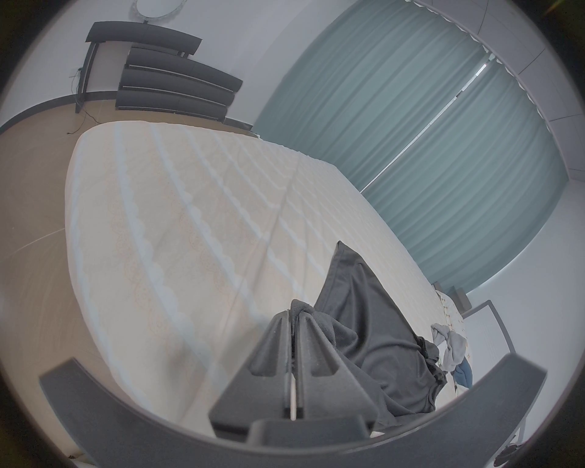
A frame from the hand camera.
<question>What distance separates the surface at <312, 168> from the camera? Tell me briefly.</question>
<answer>Estimated at 717 mm.</answer>
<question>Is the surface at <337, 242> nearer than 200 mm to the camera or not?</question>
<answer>Nope</answer>
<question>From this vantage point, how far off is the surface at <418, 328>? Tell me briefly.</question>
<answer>Approximately 396 mm.</answer>
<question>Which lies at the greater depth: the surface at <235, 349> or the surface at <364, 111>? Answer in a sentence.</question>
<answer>The surface at <364, 111> is the more distant one.</answer>
